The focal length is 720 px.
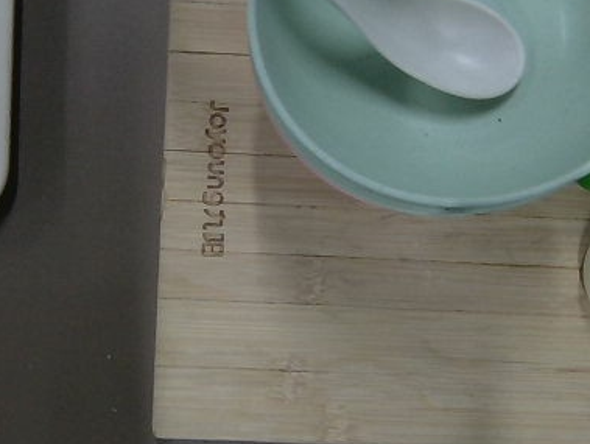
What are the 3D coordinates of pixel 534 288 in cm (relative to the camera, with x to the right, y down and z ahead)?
(11.2, 3.1, 34.3)

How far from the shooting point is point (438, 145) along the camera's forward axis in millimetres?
266

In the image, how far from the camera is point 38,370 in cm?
33.7

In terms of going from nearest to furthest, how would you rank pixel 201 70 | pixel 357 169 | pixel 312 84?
pixel 357 169, pixel 312 84, pixel 201 70

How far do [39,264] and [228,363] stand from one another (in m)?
0.100

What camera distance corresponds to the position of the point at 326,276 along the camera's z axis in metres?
0.335

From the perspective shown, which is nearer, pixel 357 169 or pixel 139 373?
pixel 357 169

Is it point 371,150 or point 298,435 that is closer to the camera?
point 371,150

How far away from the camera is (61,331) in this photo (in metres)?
0.337

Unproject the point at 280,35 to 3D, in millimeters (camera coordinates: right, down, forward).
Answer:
(-5, -66, 250)

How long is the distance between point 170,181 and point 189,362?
84 mm

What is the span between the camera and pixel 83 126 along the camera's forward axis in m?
0.333

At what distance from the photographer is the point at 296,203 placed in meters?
0.331

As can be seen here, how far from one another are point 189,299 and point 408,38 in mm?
154

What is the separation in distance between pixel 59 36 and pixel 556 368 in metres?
0.280

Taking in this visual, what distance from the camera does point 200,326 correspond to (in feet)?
1.093

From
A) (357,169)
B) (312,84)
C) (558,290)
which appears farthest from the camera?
(558,290)

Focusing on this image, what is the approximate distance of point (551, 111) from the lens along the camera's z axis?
0.842ft

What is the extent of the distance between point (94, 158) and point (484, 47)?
7.13 inches

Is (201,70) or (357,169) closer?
(357,169)

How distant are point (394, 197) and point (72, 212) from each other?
174 millimetres

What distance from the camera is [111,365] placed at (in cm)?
33.9

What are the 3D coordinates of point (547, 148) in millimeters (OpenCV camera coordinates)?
(85, -25, 244)
